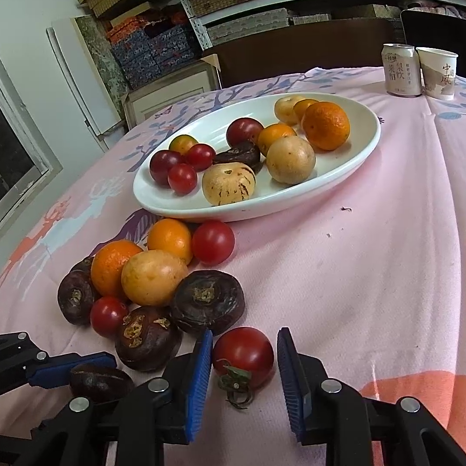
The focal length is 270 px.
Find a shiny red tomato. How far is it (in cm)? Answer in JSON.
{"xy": [213, 240], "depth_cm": 17.6}
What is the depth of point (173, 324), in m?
0.152
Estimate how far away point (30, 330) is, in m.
0.210
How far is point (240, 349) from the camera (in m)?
0.114
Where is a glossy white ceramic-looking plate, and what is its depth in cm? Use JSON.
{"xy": [273, 197], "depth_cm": 16.0}
